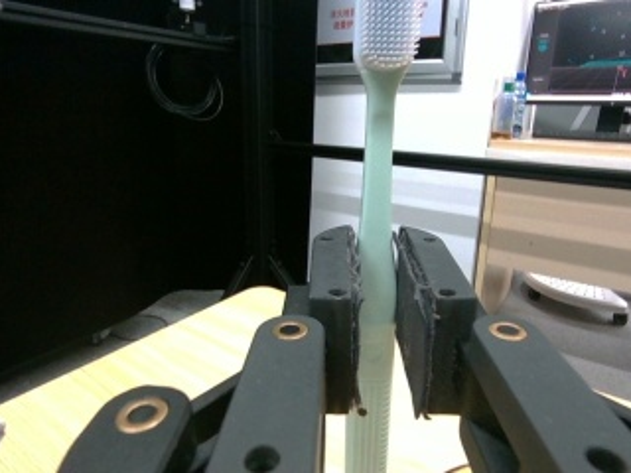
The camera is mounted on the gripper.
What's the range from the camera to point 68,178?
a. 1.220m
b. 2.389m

a

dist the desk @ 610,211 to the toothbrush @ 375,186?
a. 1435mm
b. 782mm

a

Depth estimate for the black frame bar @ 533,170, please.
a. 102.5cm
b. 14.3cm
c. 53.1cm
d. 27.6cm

a

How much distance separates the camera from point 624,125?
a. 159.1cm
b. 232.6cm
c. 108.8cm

a

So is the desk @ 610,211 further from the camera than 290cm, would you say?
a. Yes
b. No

b

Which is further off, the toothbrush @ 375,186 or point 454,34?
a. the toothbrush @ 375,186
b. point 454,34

b

